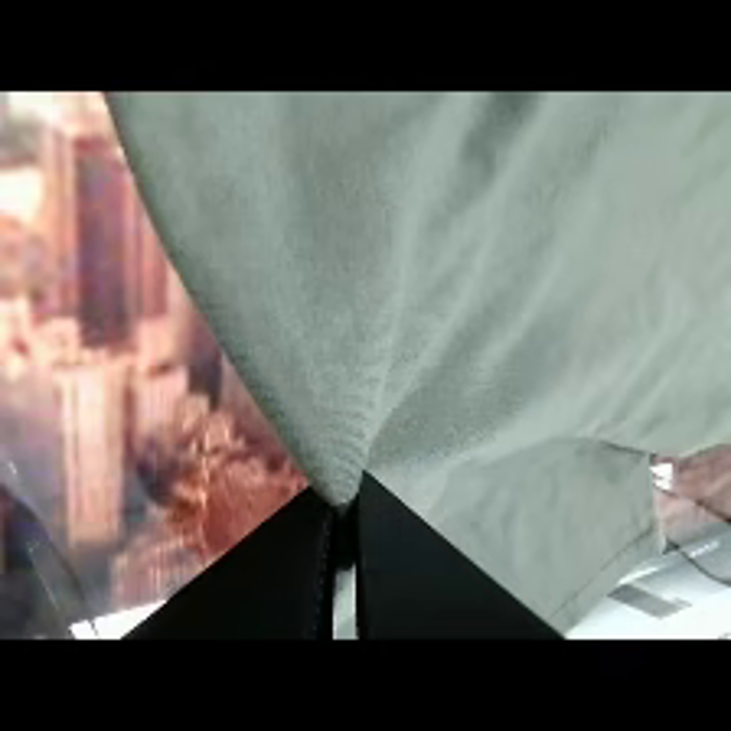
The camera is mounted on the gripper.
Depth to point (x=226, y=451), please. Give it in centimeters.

27.7 centimeters.

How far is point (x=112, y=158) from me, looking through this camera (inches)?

8.7 inches.

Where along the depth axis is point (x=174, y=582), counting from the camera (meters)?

0.286 meters.

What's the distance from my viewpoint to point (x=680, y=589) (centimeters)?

46.3 centimeters.

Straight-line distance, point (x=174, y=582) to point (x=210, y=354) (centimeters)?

8.8 centimeters.

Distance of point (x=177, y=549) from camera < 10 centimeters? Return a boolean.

False

